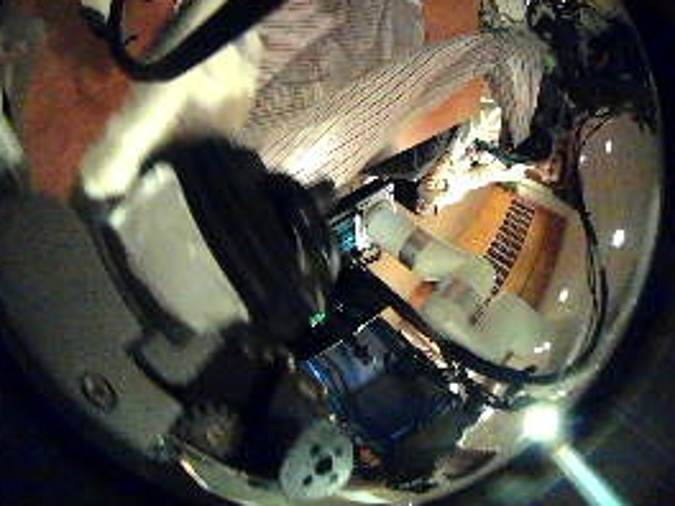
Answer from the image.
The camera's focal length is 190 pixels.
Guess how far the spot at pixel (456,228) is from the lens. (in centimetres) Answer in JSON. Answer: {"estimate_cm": 406.1}
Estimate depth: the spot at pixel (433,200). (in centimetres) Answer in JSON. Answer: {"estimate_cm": 93.5}
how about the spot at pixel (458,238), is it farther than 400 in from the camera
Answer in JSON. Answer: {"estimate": false}
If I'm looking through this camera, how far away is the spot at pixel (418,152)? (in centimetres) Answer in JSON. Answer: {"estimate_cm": 72.5}
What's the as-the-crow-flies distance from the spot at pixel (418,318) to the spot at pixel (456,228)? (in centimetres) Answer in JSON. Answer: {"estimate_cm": 450.1}
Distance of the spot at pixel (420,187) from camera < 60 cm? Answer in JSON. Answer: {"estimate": false}
